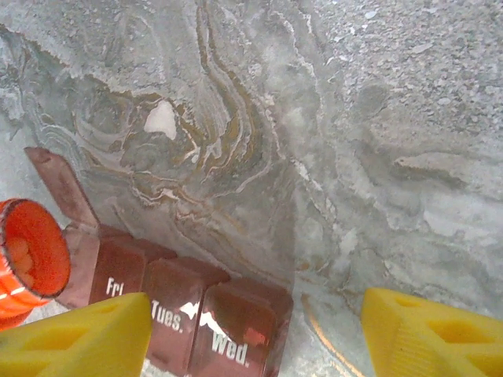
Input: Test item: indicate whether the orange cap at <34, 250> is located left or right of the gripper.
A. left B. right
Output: A. left
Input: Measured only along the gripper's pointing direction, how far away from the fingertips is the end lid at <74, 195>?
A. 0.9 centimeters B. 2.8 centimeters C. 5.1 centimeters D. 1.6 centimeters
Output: C. 5.1 centimeters
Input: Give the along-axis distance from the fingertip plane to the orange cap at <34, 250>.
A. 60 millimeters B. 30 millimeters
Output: B. 30 millimeters
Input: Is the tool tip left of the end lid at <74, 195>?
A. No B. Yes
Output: A. No
